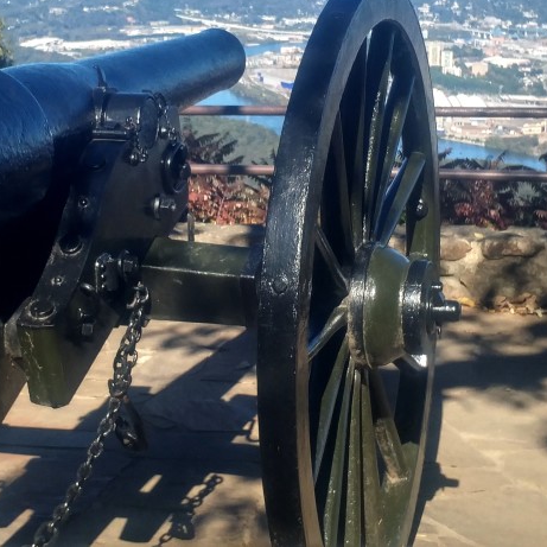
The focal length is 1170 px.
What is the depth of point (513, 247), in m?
5.41
